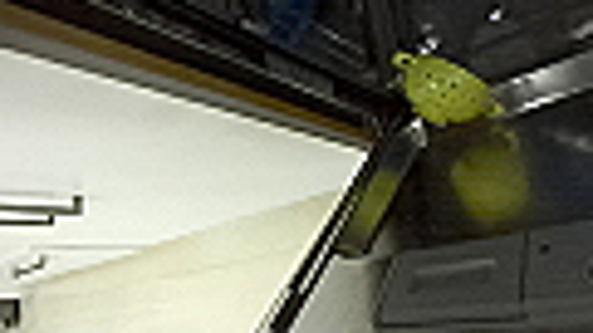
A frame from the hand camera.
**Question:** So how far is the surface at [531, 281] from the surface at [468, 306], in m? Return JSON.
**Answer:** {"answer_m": 0.04}

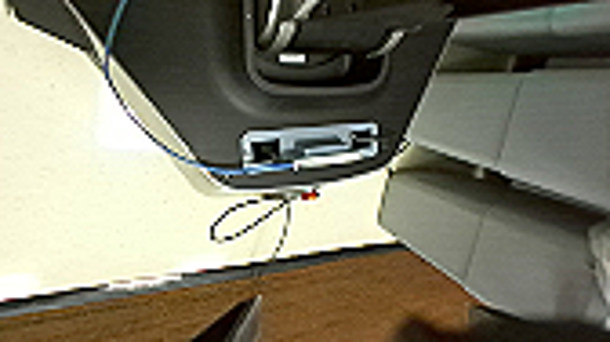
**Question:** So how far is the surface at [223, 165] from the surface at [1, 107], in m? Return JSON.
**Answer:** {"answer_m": 0.47}

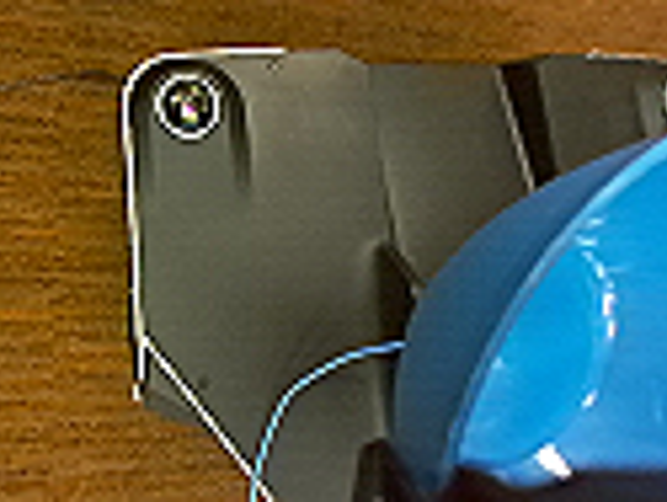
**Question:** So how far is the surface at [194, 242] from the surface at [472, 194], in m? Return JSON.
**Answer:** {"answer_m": 0.30}

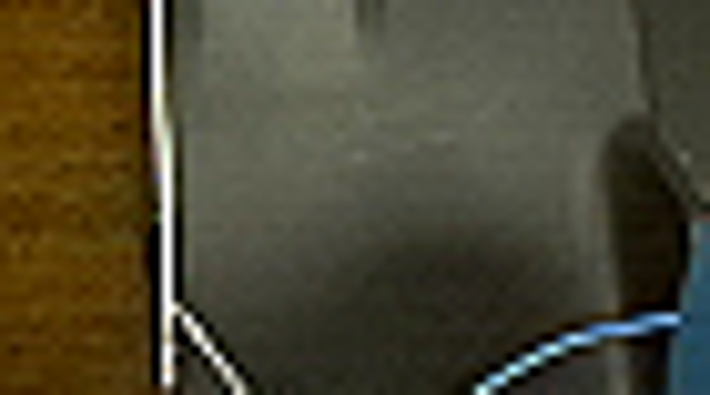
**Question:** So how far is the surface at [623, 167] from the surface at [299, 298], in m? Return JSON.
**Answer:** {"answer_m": 0.16}

